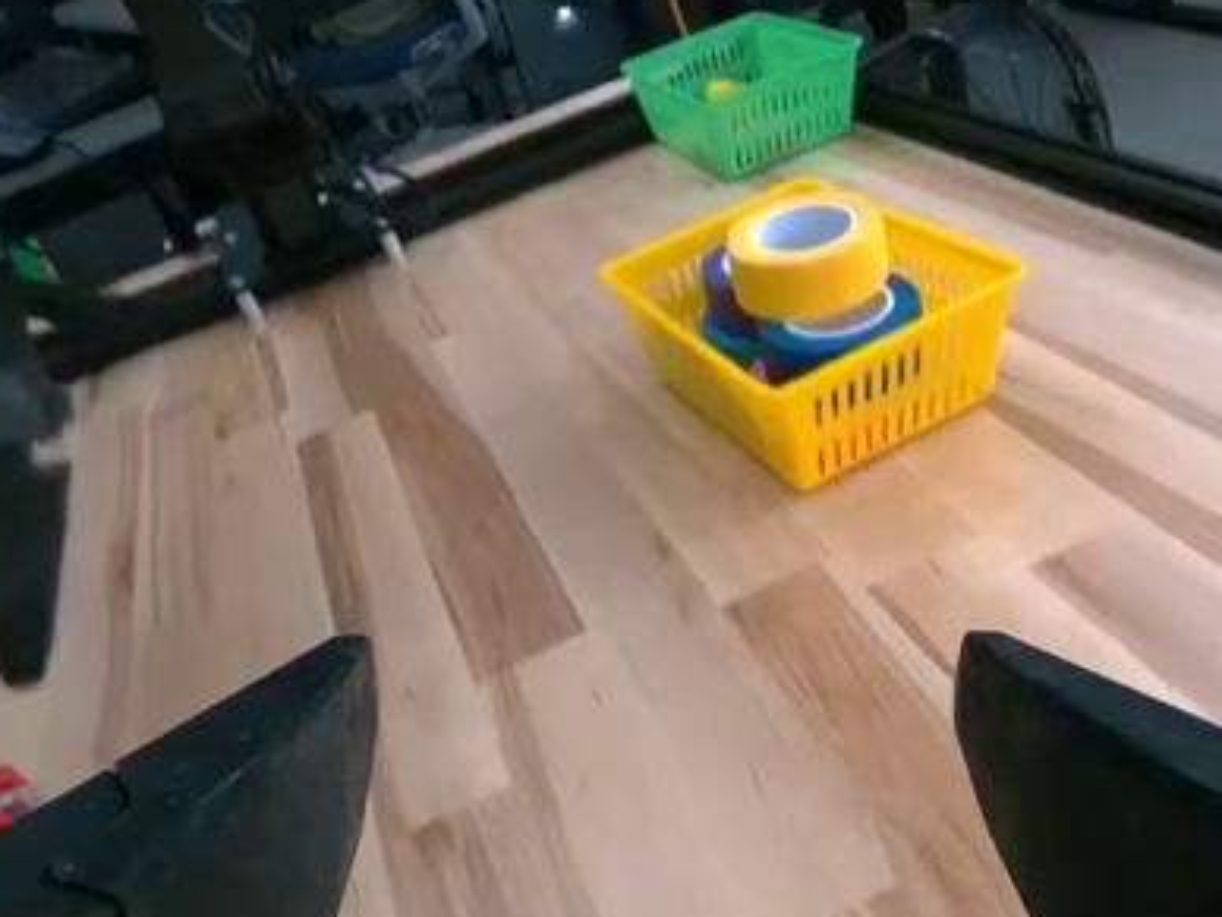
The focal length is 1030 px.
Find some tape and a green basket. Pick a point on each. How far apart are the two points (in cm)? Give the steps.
Tape: at (807, 250), depth ~ 37.7 cm
Green basket: at (738, 133), depth ~ 63.3 cm
Difference across the image ~ 13.5 cm
Depth difference = 63.3 - 37.7 = 25.6 cm
Total distance = sqrt(difference across the image**2 + depth difference**2) = sqrt(13.5**2 + 25.6**2) = 28.9 cm
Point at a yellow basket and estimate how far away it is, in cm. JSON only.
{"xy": [814, 423], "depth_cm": 36.3}
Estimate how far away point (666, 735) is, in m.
0.32
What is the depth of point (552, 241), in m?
0.66
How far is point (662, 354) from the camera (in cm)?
44.9
